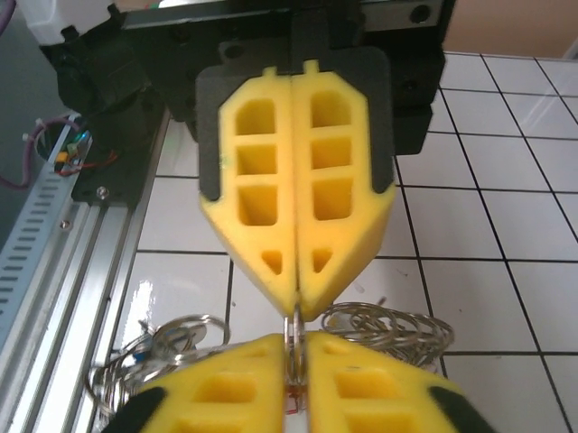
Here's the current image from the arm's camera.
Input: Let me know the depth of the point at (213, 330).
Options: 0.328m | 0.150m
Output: 0.328m
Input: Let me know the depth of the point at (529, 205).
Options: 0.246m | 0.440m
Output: 0.440m
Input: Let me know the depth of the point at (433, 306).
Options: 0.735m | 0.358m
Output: 0.358m
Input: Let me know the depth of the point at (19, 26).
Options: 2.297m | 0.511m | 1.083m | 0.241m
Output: 0.511m
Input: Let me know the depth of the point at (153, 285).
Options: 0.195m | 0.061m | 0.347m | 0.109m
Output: 0.347m
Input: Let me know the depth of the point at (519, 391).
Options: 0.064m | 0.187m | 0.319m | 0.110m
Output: 0.319m
